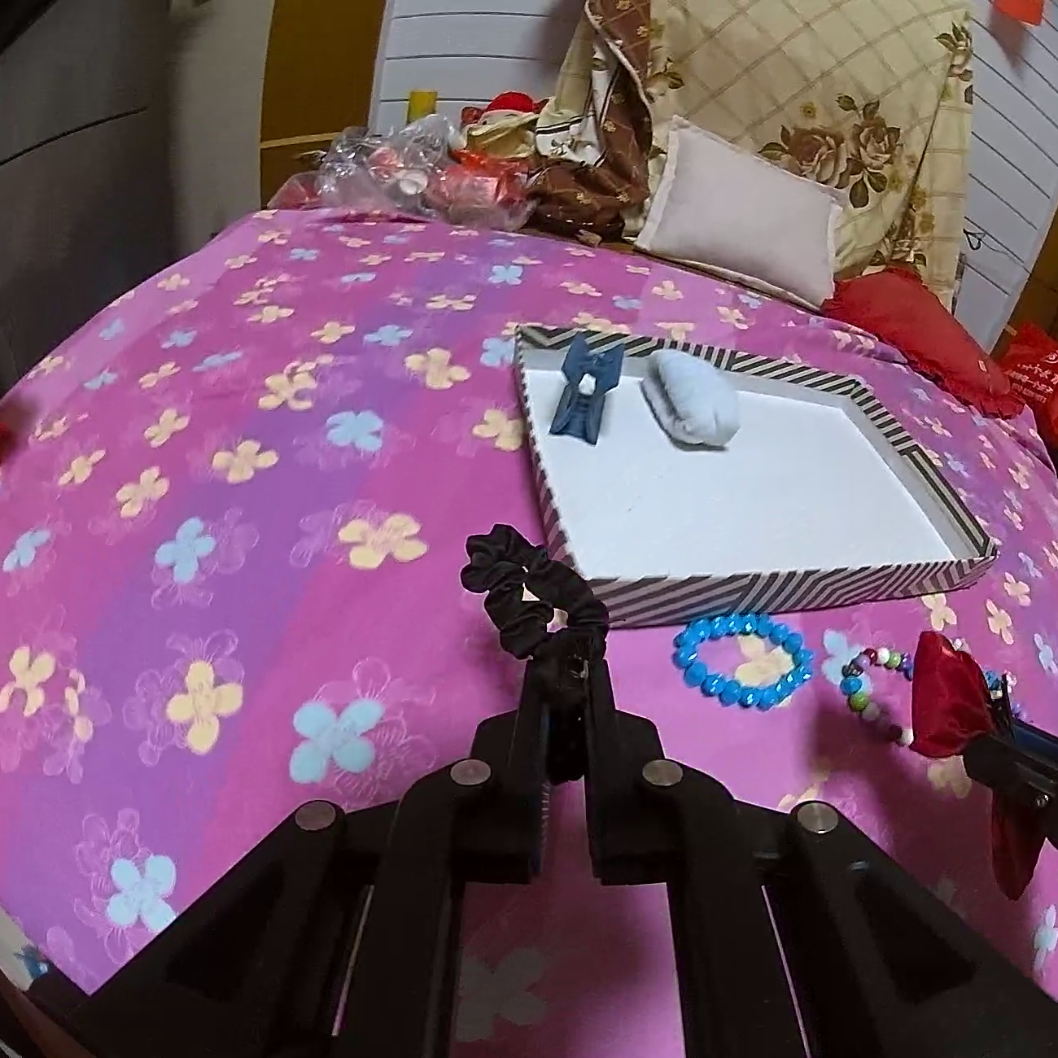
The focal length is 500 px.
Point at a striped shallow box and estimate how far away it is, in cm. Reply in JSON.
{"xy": [651, 601], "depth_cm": 20.2}
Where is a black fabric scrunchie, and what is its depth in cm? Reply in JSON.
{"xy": [507, 563], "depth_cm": 13.8}
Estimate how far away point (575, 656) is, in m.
0.12
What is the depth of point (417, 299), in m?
0.42
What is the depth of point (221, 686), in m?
0.16
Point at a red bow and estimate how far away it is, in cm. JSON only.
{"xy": [950, 692], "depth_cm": 12.9}
